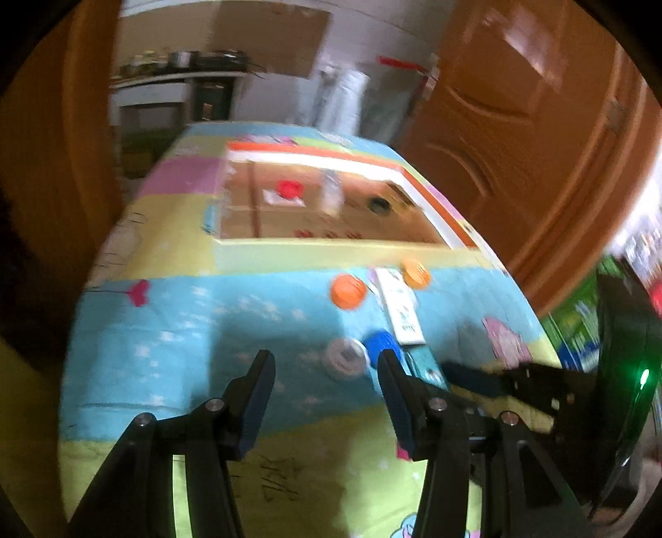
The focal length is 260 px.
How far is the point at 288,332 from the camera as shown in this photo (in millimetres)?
173

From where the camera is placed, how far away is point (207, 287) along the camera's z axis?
176 mm

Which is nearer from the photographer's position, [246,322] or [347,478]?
[347,478]

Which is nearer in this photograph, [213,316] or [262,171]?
[213,316]

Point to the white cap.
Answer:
(346, 357)

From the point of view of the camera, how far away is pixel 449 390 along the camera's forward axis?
0.551ft

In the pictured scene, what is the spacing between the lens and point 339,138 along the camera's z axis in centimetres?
54.6

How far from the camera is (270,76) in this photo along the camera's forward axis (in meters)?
1.369

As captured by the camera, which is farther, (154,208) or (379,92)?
(379,92)

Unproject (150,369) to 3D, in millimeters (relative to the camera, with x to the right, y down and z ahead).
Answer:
(-110, 49, 124)

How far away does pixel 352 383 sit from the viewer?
16.1cm

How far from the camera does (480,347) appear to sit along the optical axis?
21.2cm

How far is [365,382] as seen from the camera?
0.164m

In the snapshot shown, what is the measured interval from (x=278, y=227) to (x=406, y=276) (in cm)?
13.3

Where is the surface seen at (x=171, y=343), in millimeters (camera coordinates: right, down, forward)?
(-101, 35, 140)

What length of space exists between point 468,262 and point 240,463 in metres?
0.318

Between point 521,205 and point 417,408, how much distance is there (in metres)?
0.698

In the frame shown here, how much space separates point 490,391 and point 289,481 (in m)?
0.142
